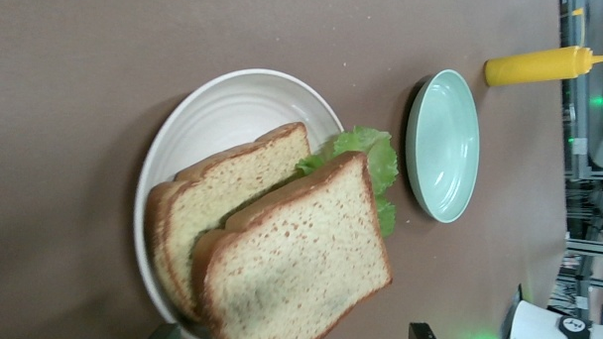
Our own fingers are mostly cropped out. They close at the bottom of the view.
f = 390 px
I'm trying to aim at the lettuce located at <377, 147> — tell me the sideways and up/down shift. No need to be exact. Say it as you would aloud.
Right six centimetres and up eight centimetres.

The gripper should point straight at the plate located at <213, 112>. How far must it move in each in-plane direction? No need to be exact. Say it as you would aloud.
Left six centimetres and up ten centimetres.

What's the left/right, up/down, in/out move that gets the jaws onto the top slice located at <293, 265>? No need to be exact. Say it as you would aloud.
Left one centimetre, up zero centimetres and forward nine centimetres.

